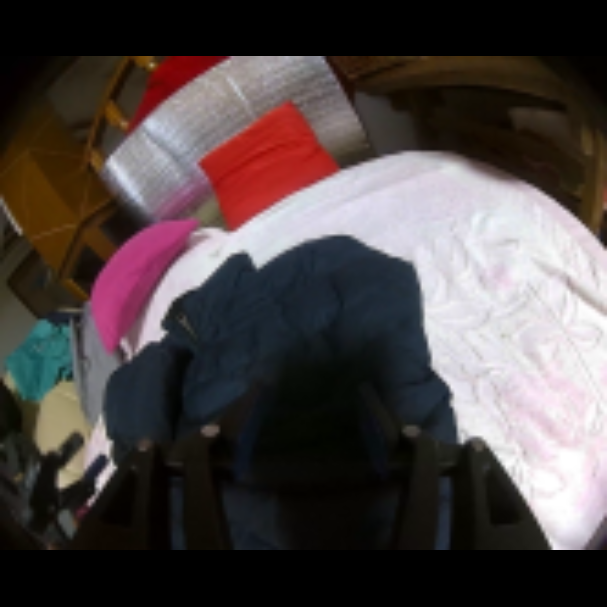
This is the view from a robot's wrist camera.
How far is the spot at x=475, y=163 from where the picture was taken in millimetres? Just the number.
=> 290
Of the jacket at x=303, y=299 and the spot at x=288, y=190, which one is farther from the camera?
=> spot at x=288, y=190
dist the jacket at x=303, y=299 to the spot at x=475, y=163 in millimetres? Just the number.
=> 459
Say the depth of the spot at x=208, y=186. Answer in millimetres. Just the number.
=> 765
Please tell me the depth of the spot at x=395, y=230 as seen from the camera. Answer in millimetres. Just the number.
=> 279
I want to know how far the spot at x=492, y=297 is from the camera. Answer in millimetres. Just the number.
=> 168
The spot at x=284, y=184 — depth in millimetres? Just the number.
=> 584
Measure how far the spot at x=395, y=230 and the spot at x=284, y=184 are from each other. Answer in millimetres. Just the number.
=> 449
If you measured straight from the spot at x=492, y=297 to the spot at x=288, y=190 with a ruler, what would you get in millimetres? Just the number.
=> 586
